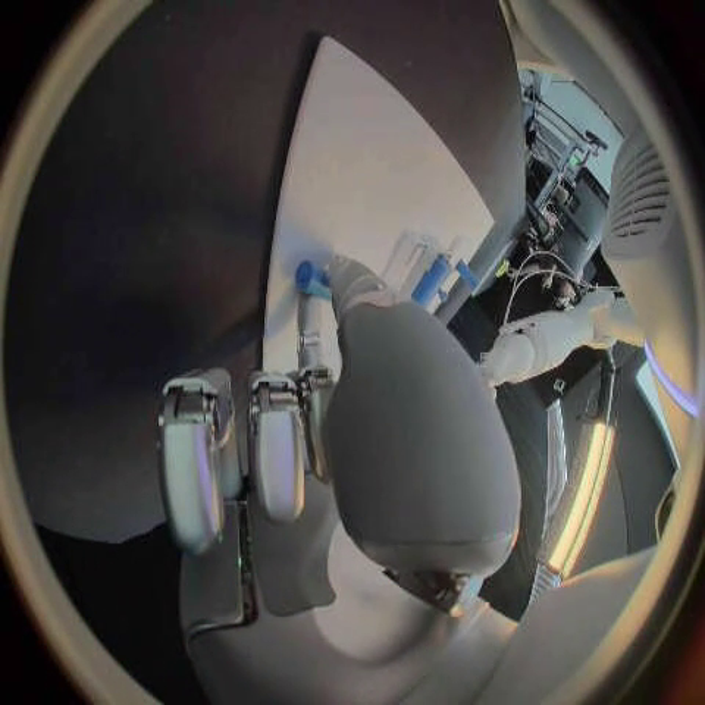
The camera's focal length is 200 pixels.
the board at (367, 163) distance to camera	87 mm
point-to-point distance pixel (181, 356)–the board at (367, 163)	134 mm
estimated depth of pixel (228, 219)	67 mm
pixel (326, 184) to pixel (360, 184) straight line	22 mm
